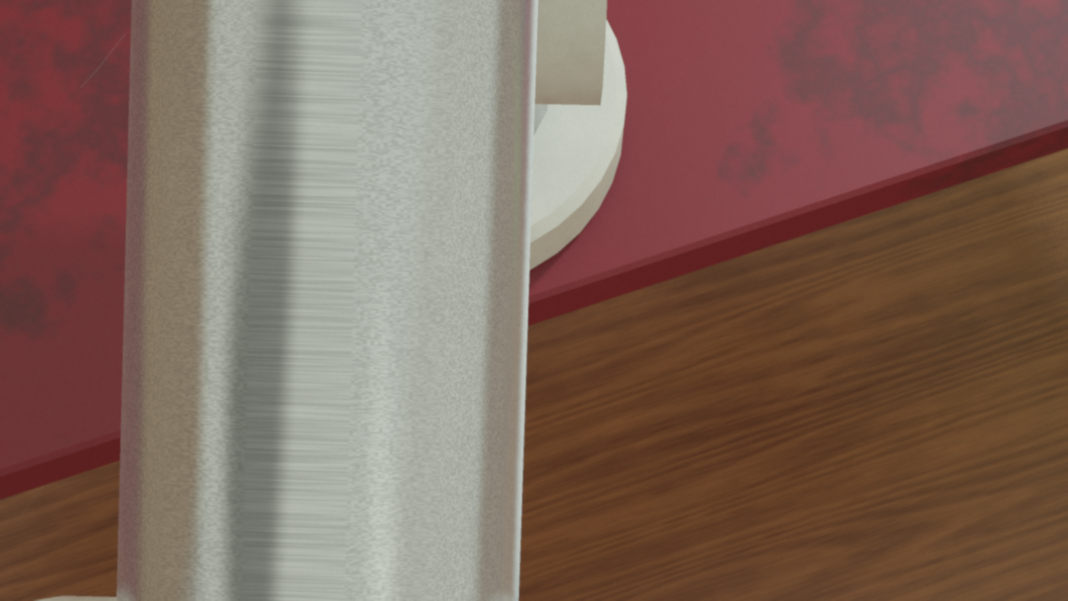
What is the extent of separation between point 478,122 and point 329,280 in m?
0.041

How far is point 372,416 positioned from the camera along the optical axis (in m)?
0.304

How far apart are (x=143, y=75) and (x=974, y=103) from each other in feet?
1.388

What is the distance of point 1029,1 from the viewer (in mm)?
678

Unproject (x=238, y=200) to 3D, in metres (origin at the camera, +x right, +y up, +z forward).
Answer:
(-0.052, 0.018, 0.302)

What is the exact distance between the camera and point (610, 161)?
24.50 inches

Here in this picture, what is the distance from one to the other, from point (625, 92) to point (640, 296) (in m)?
0.895

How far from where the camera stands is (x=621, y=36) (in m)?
0.674

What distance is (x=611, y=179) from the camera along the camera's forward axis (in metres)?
0.644

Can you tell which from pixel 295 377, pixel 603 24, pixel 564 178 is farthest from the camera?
pixel 564 178

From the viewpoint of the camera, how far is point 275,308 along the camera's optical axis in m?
0.302

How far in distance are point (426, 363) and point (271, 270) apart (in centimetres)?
3.2

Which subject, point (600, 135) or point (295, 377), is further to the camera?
point (600, 135)

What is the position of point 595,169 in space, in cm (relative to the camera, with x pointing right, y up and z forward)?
(2.2, 4.7, 61.8)

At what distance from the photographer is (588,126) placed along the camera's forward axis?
2.043 ft

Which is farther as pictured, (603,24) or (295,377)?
(603,24)

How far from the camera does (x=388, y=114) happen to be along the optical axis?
0.303 m

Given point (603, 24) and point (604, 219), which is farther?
point (604, 219)

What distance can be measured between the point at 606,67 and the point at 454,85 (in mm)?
328

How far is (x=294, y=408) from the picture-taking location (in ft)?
0.992

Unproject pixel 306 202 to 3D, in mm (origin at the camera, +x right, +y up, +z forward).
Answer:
(-40, 17, 301)

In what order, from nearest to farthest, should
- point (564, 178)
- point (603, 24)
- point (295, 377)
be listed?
point (295, 377) < point (603, 24) < point (564, 178)

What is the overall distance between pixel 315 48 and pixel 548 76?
0.693 feet
